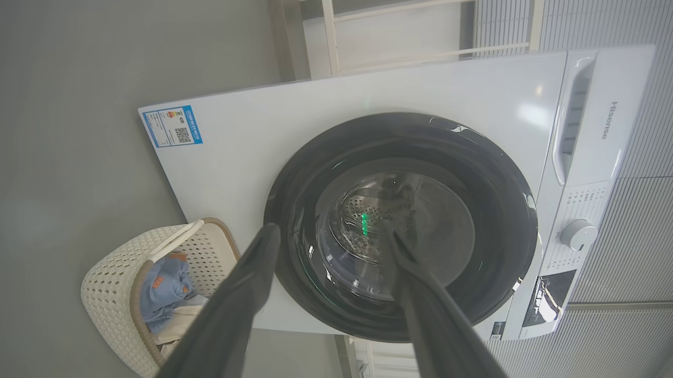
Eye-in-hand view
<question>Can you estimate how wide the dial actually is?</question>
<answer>My estimate is 5.3 centimeters.</answer>
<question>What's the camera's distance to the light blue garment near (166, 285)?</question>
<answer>Depth: 41.1 centimeters.</answer>
